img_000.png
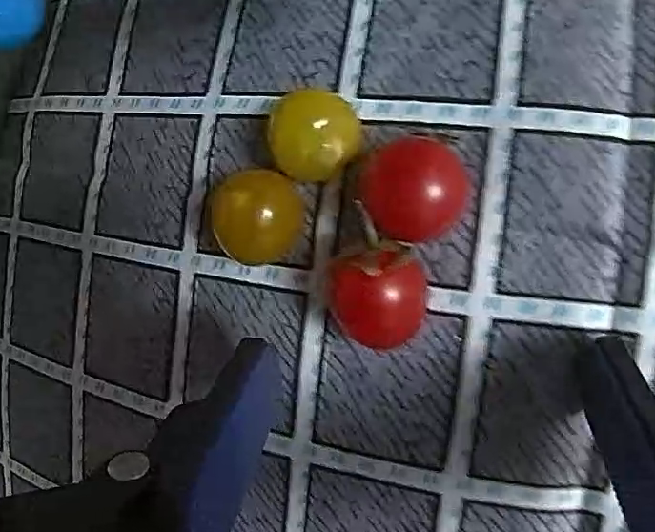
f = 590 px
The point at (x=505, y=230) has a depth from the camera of 12.7 cm.
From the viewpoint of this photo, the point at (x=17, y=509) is 7.7 cm away.
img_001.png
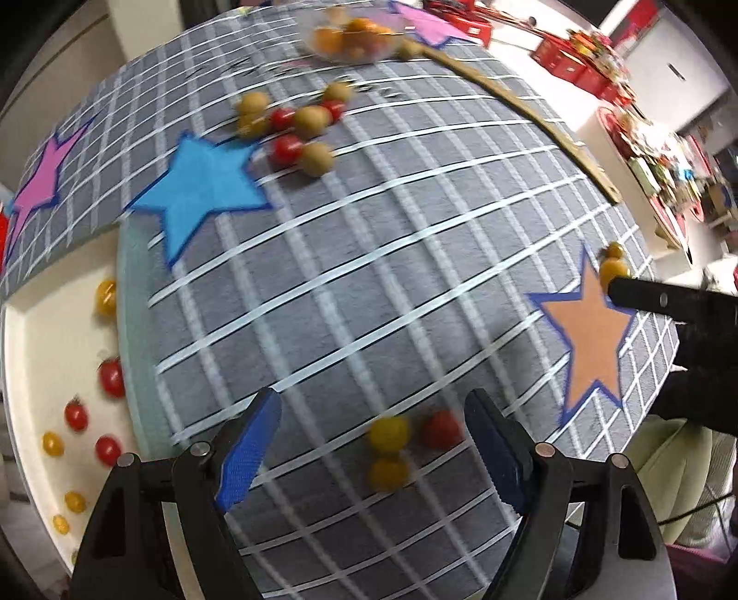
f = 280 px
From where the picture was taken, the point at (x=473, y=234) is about 18.8 cm away.
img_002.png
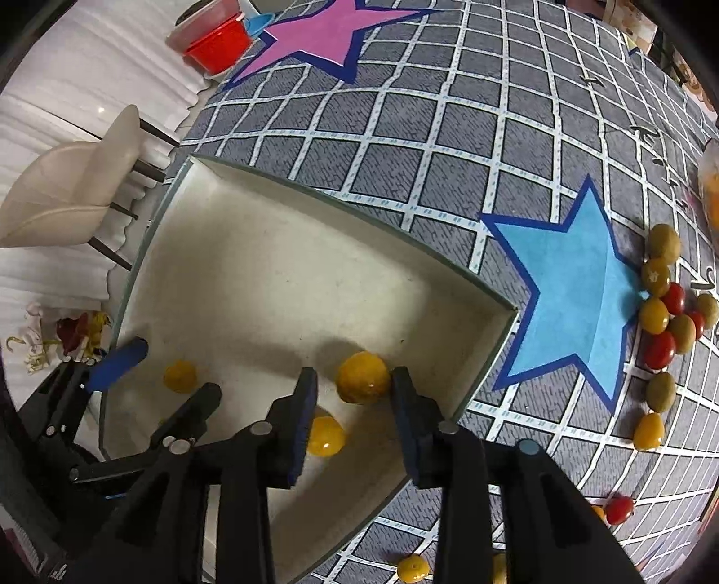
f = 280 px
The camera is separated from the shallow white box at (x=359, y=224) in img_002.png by 12.1 cm.
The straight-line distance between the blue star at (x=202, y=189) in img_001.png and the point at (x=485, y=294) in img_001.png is 21.5 cm.
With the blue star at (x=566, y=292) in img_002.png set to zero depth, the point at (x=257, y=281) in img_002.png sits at 4.4 cm.
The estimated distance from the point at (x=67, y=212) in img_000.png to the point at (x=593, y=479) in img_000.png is 17.0 cm.
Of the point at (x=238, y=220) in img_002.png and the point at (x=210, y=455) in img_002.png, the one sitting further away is the point at (x=238, y=220) in img_002.png.
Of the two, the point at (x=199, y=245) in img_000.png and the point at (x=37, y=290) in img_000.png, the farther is the point at (x=37, y=290) in img_000.png.
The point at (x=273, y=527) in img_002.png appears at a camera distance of 14.1 cm.
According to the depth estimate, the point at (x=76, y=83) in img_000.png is 18.1 cm from the camera.
